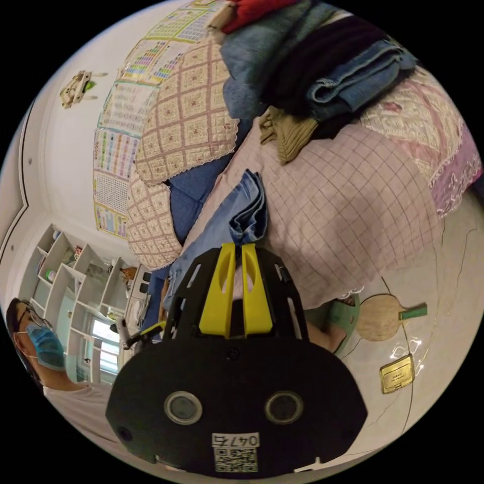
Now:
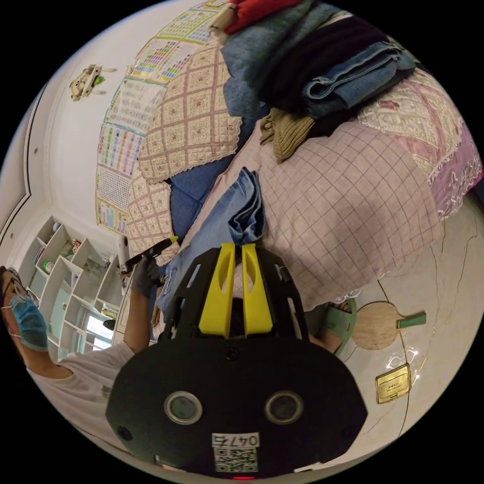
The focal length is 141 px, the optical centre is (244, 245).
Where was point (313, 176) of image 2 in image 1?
[319, 181]
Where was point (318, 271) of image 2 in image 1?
[326, 273]
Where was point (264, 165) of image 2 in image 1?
[267, 167]
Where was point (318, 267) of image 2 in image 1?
[326, 269]
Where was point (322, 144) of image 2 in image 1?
[327, 147]
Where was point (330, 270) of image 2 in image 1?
[336, 271]
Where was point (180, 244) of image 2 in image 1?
[182, 245]
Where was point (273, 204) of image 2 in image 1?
[280, 208]
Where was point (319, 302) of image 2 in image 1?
[325, 300]
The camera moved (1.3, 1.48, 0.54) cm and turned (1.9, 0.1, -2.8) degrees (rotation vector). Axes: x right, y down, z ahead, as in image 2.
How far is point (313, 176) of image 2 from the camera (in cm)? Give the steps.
Same point in image 1: (319, 181)
Lens distortion: too large to triangulate
Depth ≈ 15.3 cm
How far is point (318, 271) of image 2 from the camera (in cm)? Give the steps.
Same point in image 1: (326, 273)
Lens distortion: too large to triangulate
Depth ≈ 16.3 cm
